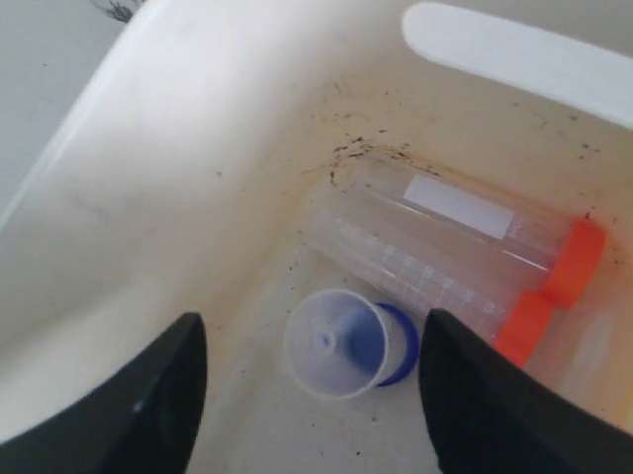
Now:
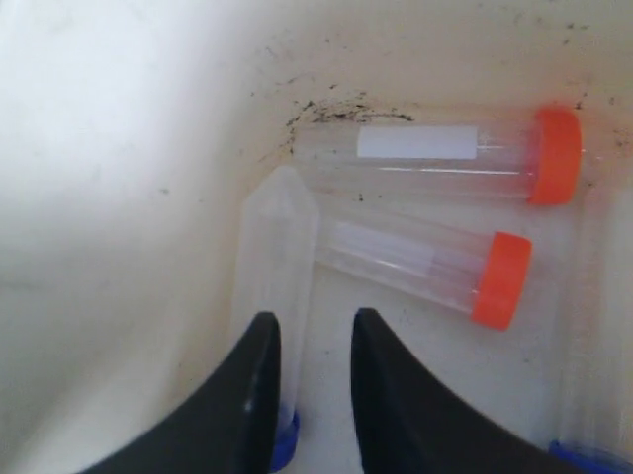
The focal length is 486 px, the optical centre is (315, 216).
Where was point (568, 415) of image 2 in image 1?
hidden
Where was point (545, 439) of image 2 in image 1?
hidden
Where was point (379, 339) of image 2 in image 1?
on the gripper
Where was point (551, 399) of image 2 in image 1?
hidden
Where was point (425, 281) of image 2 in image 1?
[356, 262]
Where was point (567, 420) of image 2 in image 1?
hidden
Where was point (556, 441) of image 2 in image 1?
hidden
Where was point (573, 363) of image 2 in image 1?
hidden
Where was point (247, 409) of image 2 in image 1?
on the gripper
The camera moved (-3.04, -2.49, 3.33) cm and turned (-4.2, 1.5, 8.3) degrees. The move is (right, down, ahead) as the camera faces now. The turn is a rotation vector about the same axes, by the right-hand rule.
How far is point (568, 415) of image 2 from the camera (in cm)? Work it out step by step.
Match in image 1: hidden, so can't triangulate
Depth ≈ 18.4 cm
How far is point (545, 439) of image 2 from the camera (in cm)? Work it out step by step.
Match in image 1: hidden, so can't triangulate
Depth ≈ 18.6 cm
